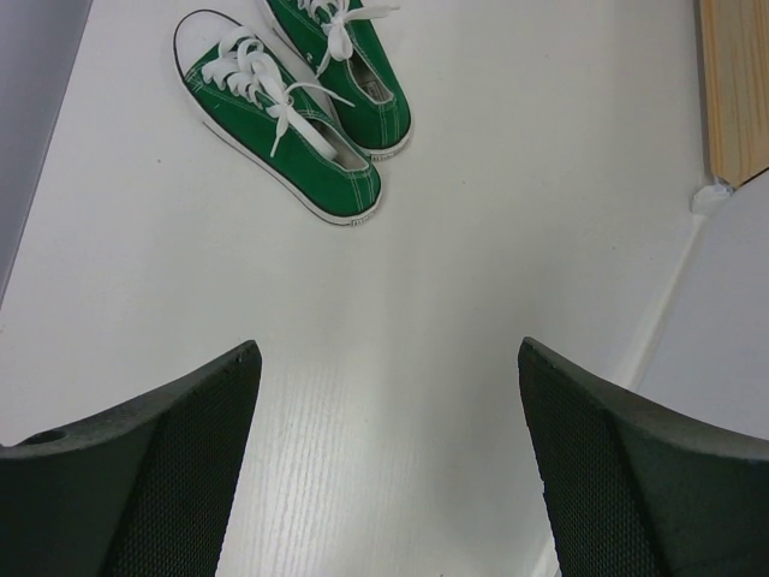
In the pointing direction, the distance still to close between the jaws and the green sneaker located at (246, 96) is 30 centimeters.
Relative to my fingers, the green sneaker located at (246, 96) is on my left.
